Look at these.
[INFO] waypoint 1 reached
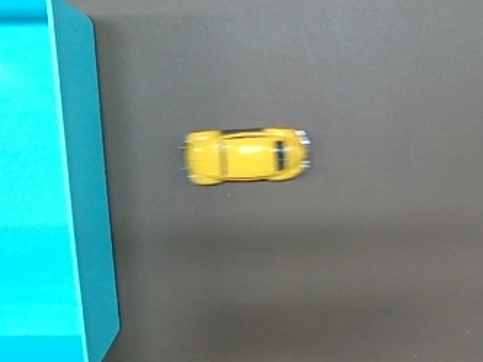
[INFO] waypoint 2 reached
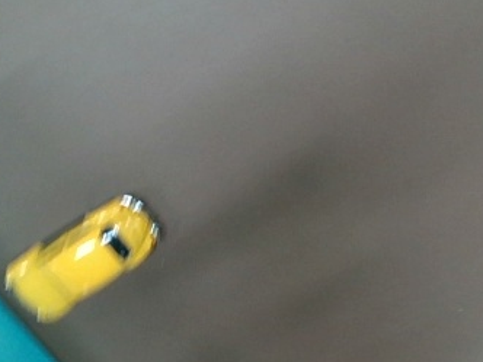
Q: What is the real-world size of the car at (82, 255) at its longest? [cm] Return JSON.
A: {"value_cm": 11.1}
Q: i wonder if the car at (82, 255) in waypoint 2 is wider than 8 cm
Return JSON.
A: {"value": false}
